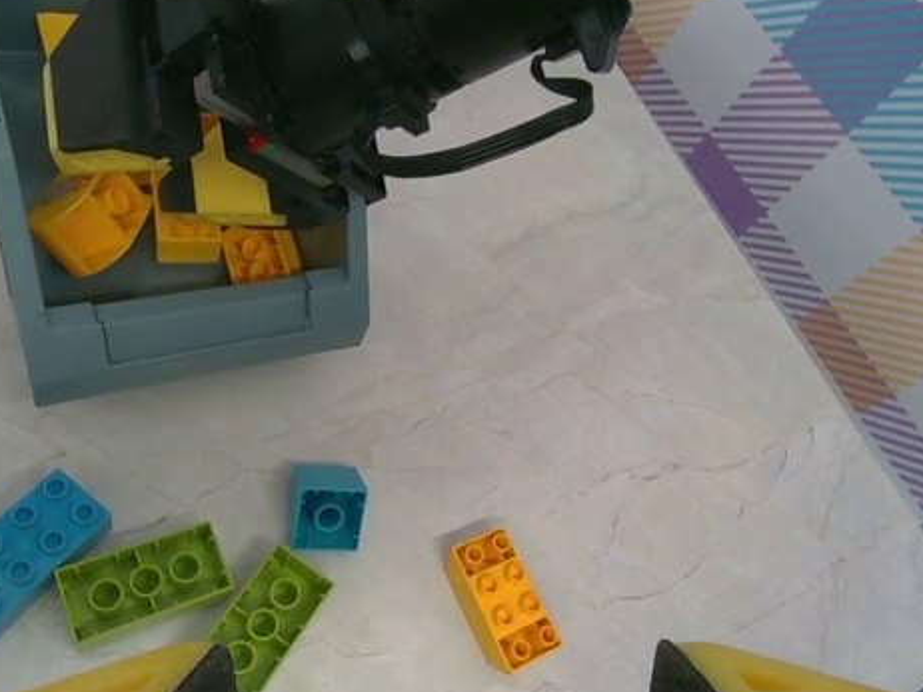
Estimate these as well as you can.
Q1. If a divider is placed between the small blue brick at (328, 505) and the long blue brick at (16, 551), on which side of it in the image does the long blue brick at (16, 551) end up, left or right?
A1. left

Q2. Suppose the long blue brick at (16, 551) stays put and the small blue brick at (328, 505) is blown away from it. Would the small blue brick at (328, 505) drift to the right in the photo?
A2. yes

